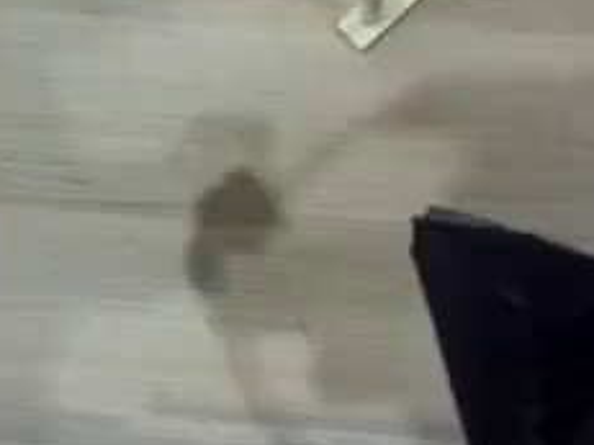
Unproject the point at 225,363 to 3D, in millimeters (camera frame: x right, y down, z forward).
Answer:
(-33, 64, 430)

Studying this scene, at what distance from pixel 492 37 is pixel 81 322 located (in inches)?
8.85

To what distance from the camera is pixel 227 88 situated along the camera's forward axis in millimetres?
423

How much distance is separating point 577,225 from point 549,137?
0.039 m

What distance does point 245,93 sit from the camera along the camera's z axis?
1.386ft

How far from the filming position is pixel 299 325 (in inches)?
16.84

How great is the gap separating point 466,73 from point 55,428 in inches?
9.73

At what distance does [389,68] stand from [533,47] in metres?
0.062

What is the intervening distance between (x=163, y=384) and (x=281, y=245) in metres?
0.084

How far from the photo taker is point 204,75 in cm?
42.3

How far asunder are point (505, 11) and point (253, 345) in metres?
0.185

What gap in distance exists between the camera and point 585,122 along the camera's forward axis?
41.8 cm

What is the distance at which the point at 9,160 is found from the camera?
42.8 cm

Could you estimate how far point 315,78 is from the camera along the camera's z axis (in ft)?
1.381

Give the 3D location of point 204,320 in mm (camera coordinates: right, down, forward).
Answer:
(-43, 44, 429)

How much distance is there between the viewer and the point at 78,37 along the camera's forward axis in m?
0.423

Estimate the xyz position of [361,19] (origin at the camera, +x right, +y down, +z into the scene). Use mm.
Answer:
(27, -87, 405)

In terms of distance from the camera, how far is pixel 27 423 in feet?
1.428
